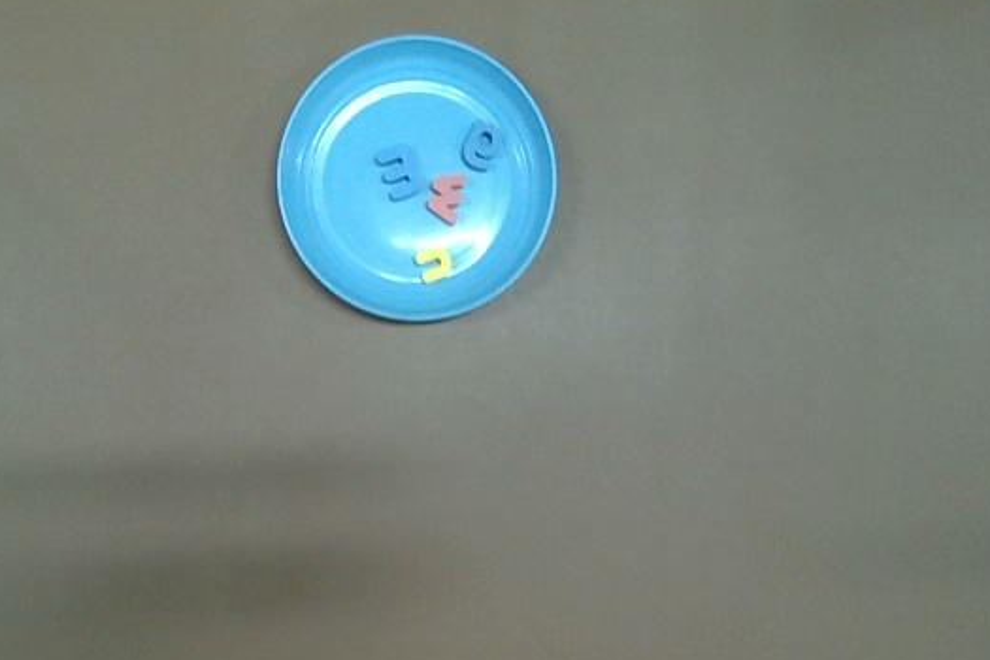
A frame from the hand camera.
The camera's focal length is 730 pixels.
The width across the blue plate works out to 7.7in.
